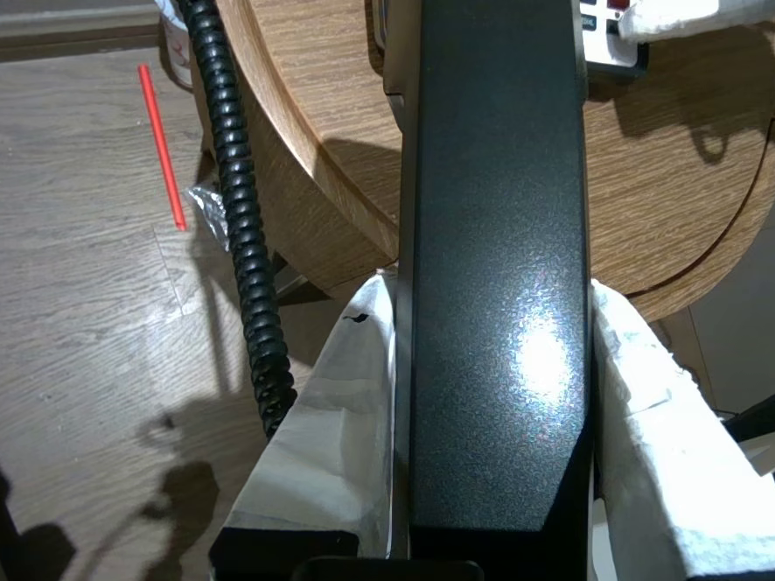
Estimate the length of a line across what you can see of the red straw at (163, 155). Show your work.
Physical span ≈ 23.9 cm
Edge pixels: (142, 65), (181, 230)
Span in pixels = sqrt((181 - 142)^2 + (230 - 65)^2) = 170 px
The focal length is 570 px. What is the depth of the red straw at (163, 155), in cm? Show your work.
Distance = focal length * physical span / span in pixels = 570 * 23.9 / 170 = 80.1 cm
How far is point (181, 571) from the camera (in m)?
0.774
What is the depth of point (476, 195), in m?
0.104
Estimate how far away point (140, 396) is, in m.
0.769
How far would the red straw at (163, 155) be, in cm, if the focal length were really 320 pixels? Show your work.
Distance = focal length * physical span / span in pixels = 320 * 23.9 / 170 = 45.0 cm
